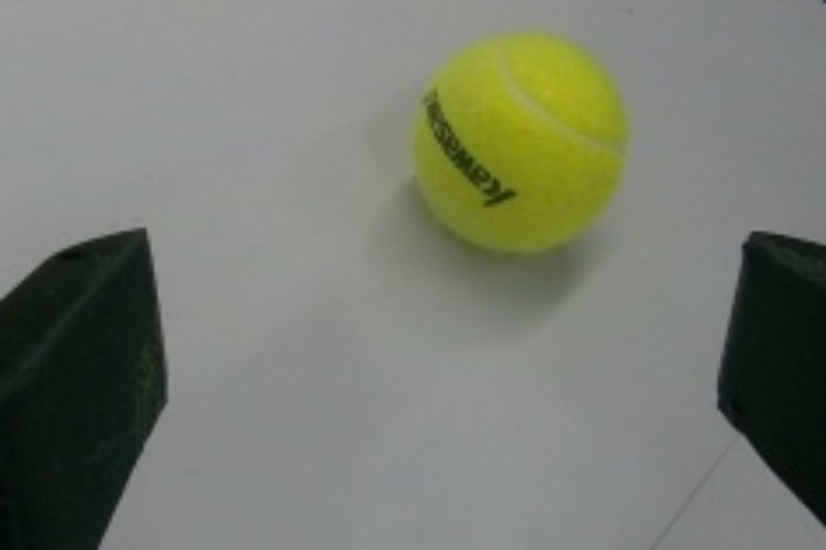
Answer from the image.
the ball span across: 0.06 meters.
